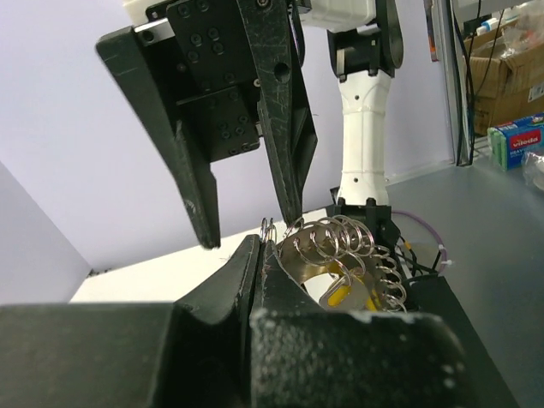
The distance from the camera to the spot at pixel (185, 59) is 17.6cm.
Of the spot at pixel (405, 101) and the spot at pixel (256, 195), the one farther from the camera is the spot at pixel (256, 195).
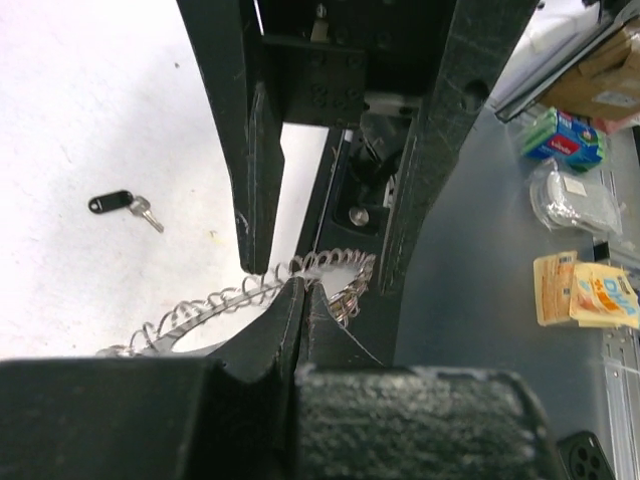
The distance from the camera to the spot at pixel (542, 108) is 82.2cm.
Of the spot at pixel (270, 309) and the spot at pixel (59, 222), the one farther from the camera is the spot at pixel (59, 222).
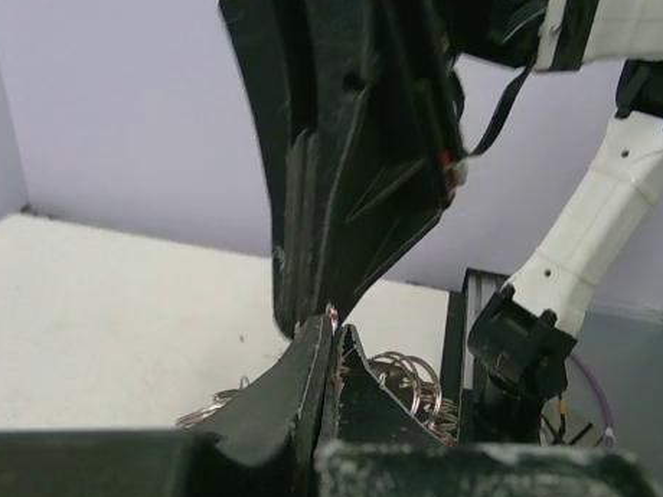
The distance from the camera to the spot at pixel (619, 130) is 47.8cm.
Of the spot at pixel (95, 376) and the spot at pixel (660, 126), the one farther from the camera is the spot at pixel (95, 376).
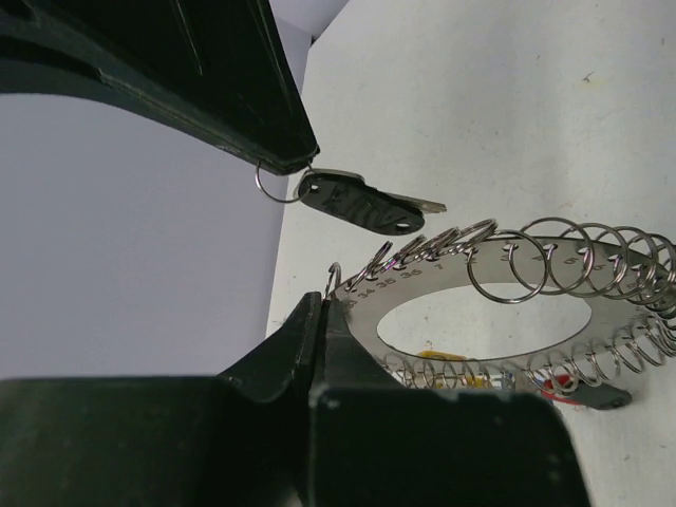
The distance from the camera to the spot at pixel (491, 55) is 41.6cm.
Of the spot at pixel (312, 250) and the spot at pixel (514, 97), the one farther from the camera is the spot at pixel (312, 250).
